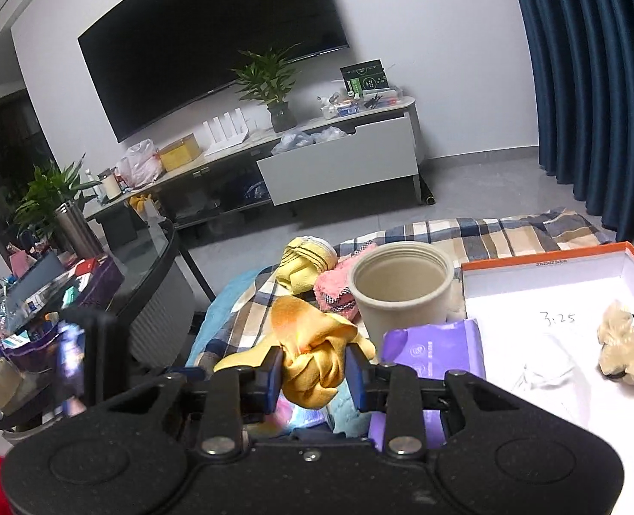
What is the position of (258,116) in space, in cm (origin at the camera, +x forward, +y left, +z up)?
(145.5, 28.6, 70.0)

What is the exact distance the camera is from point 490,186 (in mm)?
1277

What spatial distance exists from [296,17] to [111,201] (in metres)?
1.349

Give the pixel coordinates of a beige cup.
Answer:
[402, 293]

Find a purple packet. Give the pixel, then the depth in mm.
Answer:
(434, 348), 181 mm

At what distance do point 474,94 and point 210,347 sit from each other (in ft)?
5.213

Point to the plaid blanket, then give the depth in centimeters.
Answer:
[482, 237], 39.9 centimeters

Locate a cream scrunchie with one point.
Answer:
[623, 344]

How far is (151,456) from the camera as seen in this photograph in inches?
1.82

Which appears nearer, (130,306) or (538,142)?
(130,306)

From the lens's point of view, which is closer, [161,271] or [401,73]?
[161,271]

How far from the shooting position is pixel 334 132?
112.4 centimetres

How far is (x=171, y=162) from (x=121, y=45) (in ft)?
2.610

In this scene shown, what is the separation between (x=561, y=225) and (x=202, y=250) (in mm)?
1535

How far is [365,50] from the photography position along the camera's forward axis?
1264 mm

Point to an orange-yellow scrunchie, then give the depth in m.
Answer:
(310, 353), 0.117 m

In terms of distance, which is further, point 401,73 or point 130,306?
point 401,73

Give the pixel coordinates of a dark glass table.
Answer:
[139, 254]

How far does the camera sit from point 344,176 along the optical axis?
3.928ft

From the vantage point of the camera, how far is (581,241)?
31.7 centimetres

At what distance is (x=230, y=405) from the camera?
0.069m

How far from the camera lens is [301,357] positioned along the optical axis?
114 millimetres

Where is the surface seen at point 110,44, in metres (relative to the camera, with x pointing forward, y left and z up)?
(1.204, 1.140, 1.211)
